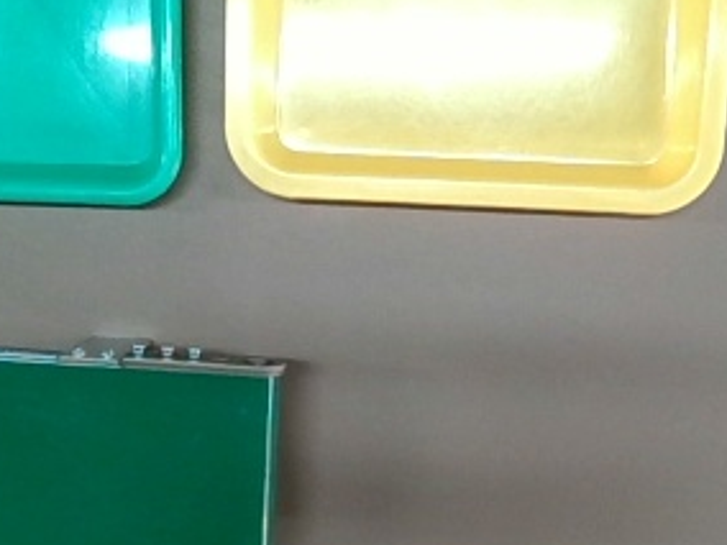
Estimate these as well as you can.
What's the camera depth reading for pixel x=590, y=267?
(a) 0.359 m (b) 0.556 m (c) 0.861 m (d) 1.333 m
Answer: b
If you stretched a string from pixel x=590, y=267 straight to pixel x=439, y=272, how long would it be?
(a) 0.185 m (b) 0.399 m (c) 0.085 m
Answer: c
So how far away from us is pixel x=439, y=272 in this picture?
(a) 0.126 m (b) 0.266 m (c) 0.562 m
Answer: c
In three-dimensional space, how far apart are pixel x=671, y=410 and pixel x=34, y=185?
(a) 0.379 m (b) 1.091 m (c) 0.767 m (d) 0.539 m
Answer: a
Please report the distance between the lens and pixel x=103, y=195.
(a) 0.319 m (b) 0.946 m (c) 0.186 m (d) 0.550 m
Answer: d
